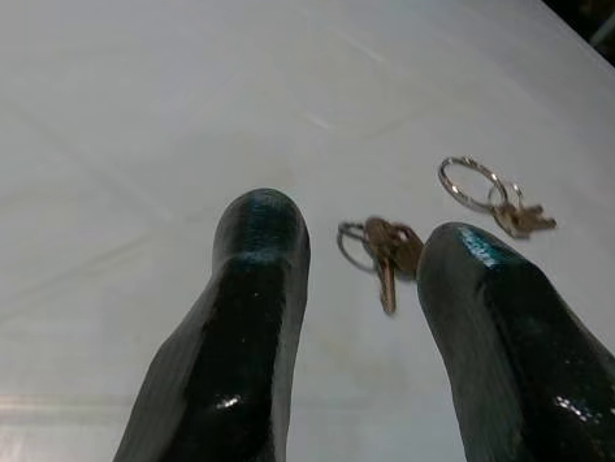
**Question:** How far does the surface at (178, 172) lie from the point of view of this shot?
A: 47.0 cm
B: 190.9 cm
C: 23.3 cm
D: 94.7 cm
**Answer:** C

**Question:** Determine the distance from the surface at (294, 86) to the surface at (178, 172).
A: 10.9 cm
B: 19.3 cm
C: 6.1 cm
D: 3.5 cm
**Answer:** A

**Question:** How far does the camera sit from the surface at (457, 61)?
A: 146.7 cm
B: 95.9 cm
C: 62.7 cm
D: 41.0 cm
**Answer:** D

**Question:** Find the real distance, not the image one, between the surface at (61, 106) and the surface at (329, 398).
A: 17.3 cm
B: 8.0 cm
C: 37.2 cm
D: 80.2 cm
**Answer:** A

**Question:** Tell me which of the surface at (329, 398) and the surface at (105, 89) sits nearer to the lens.
A: the surface at (329, 398)
B: the surface at (105, 89)
**Answer:** A

**Question:** If I drew a straight line from the surface at (457, 61) to the surface at (194, 38), how long would it be?
A: 11.9 cm
B: 20.8 cm
**Answer:** B

